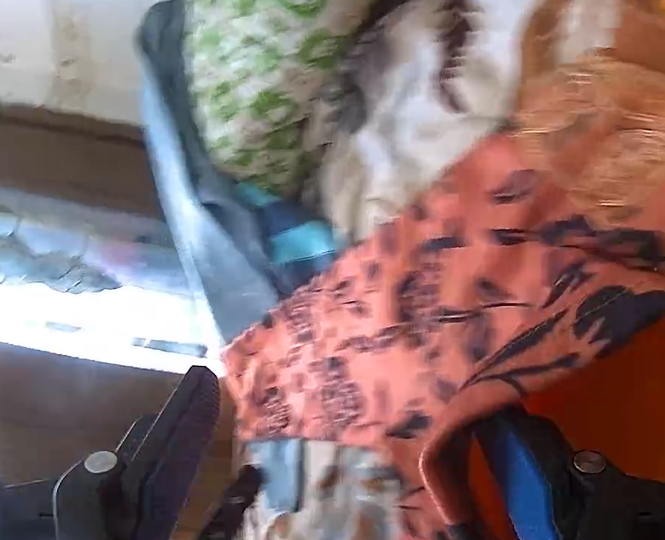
What depth does the camera see the spot at pixel (500, 137) at? (Unit: centimeters) Leave out the unit. Answer: 22.4
Can you tell how far the spot at pixel (74, 43) is from the camera? (Unit: centimeters) Leave out the unit. Answer: 86.6
What's the 3D distance the spot at pixel (500, 137) to the spot at pixel (126, 305)? (Unit: centimeters) Leave out the unit. Answer: 97.0
